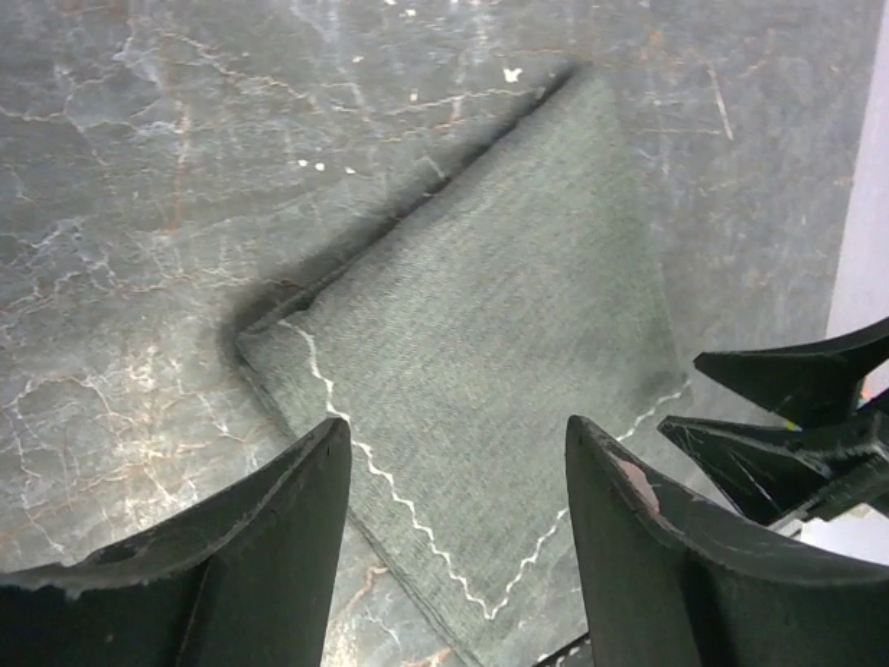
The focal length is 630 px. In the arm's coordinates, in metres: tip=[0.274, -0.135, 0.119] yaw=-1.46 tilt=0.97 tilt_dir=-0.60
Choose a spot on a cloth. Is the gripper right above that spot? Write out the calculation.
Cloth: at (485, 331)
Where the gripper would land: (252, 358)
Gap right in the image ≈ 0.128 m
Gap up in the image ≈ -0.007 m (measured parallel to the ground, though from here the point appears above the landing spot)
Image right, in the arm's axes = (cos(yaw), sin(yaw)) = (cos(-1.46), sin(-1.46)) = (0.111, -0.994)
Image up, in the arm's axes = (-sin(yaw), cos(yaw)) = (0.994, 0.111)
Move = gap right * image right + gap up * image up = 0.128 * (0.111, -0.994) + (-0.007) * (0.994, 0.111) = (0.007, -0.128) m
Goal = tip + move = (0.274, -0.135) + (0.007, -0.128) = (0.281, -0.263) m
Length of the move = sqrt(0.007^2 + (-0.128)^2) = 0.128 m
Lined up (within 0.02 m)? 0.128 >= 0.02, so no
